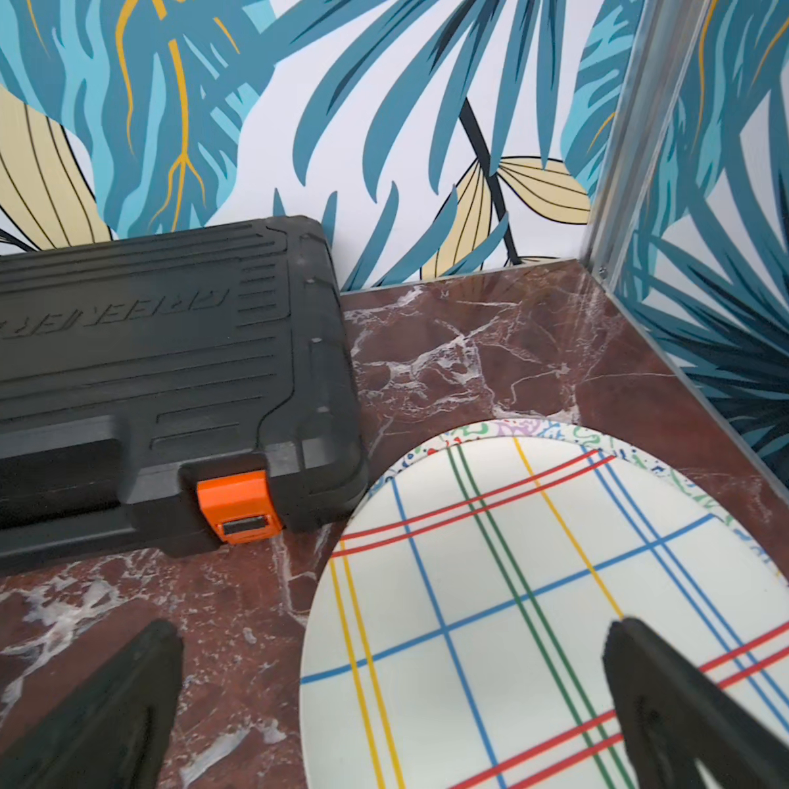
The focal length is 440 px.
Prompt: Left or right: where is the black case at (6, 431) relative to the jaws?
Response: left

Prompt: Left or right: where is the plate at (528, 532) relative to the jaws?
Response: right

